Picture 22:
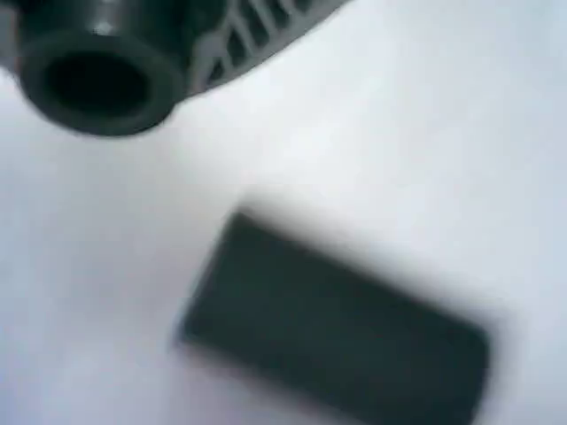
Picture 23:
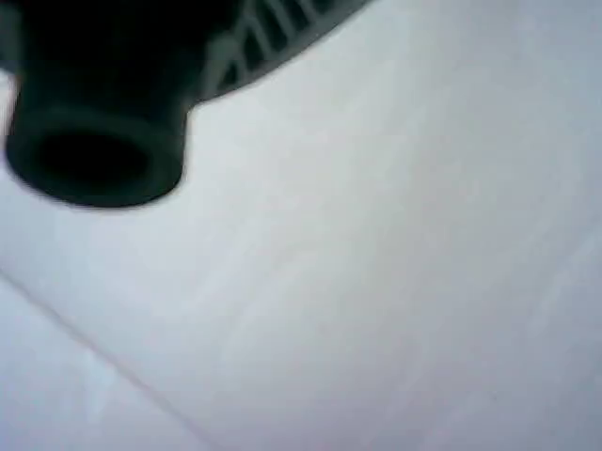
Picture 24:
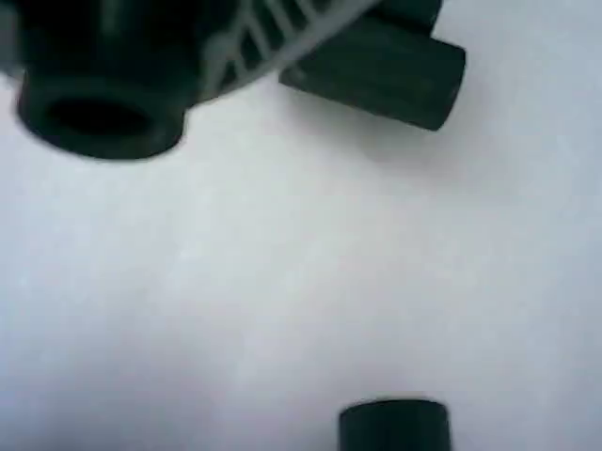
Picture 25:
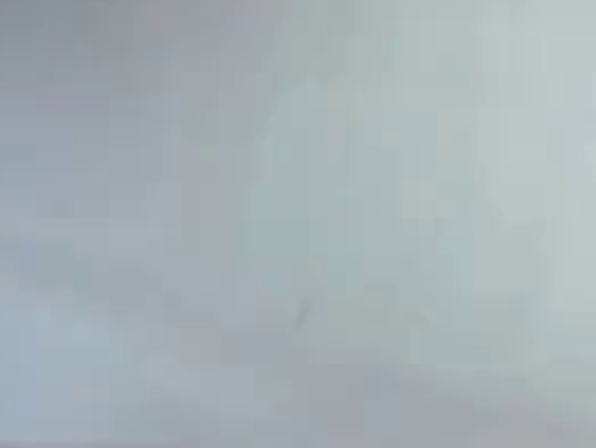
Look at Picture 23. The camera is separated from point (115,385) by 0.283 m.
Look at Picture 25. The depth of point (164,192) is 0.292 m.
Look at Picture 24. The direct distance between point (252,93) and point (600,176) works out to 0.149 m.
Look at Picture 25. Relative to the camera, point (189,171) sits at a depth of 0.291 m.
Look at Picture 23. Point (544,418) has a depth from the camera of 0.301 m.
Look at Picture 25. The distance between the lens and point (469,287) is 0.289 m.
